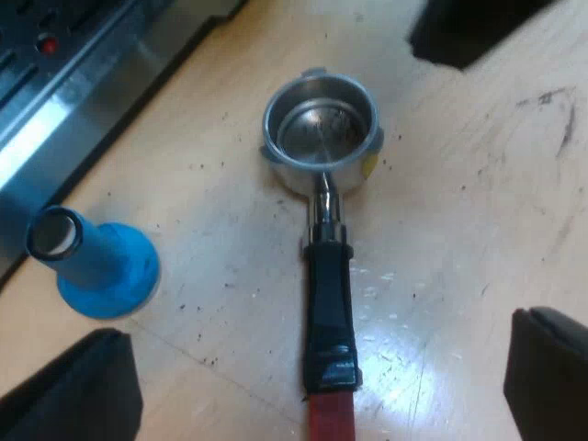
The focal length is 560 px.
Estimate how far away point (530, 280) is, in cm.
29.1
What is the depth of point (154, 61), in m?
0.304
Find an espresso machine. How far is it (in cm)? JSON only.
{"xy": [84, 84], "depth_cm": 27.6}
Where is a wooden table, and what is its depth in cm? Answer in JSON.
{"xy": [478, 202], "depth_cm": 30.5}
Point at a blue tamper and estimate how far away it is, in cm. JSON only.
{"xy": [101, 266], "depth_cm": 25.4}
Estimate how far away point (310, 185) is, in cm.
28.8
